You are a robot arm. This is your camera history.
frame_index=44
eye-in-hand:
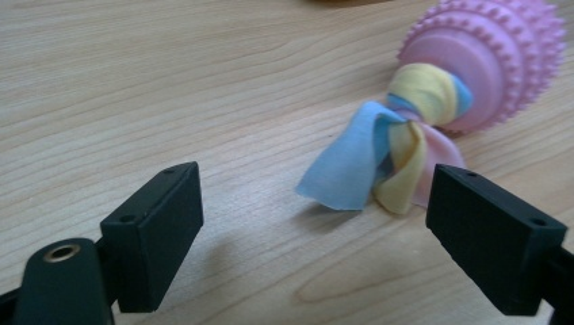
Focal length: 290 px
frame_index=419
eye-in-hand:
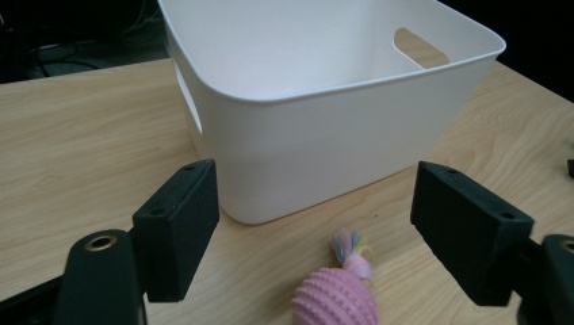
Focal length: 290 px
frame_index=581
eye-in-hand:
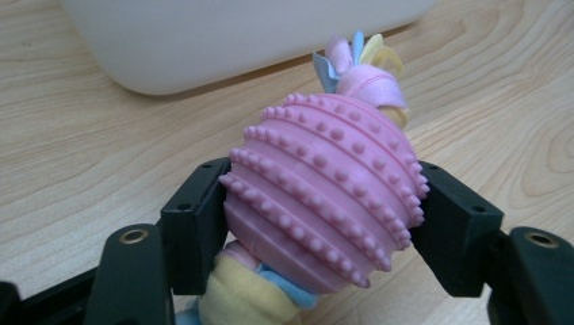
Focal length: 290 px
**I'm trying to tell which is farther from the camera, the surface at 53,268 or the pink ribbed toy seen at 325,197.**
the surface at 53,268

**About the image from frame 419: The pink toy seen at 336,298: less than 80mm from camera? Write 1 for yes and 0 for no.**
0

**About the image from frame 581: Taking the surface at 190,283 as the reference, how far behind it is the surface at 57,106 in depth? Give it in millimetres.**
84mm

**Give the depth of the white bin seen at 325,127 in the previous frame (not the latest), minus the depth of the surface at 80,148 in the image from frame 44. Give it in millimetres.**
60mm

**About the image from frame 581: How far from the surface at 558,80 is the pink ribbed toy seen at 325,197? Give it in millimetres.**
259mm

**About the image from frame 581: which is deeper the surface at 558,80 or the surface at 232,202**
the surface at 558,80

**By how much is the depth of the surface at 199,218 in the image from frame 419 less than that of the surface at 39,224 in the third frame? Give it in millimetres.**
42mm

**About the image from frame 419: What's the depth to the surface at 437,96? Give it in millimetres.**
229mm

